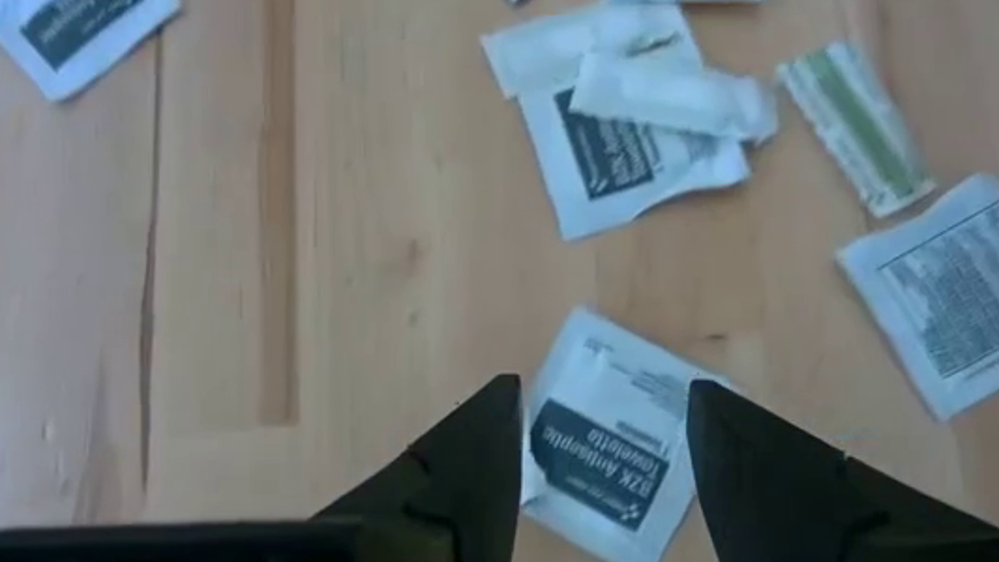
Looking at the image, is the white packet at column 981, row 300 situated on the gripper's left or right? Right
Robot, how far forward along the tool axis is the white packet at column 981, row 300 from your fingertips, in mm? Approximately 57 mm
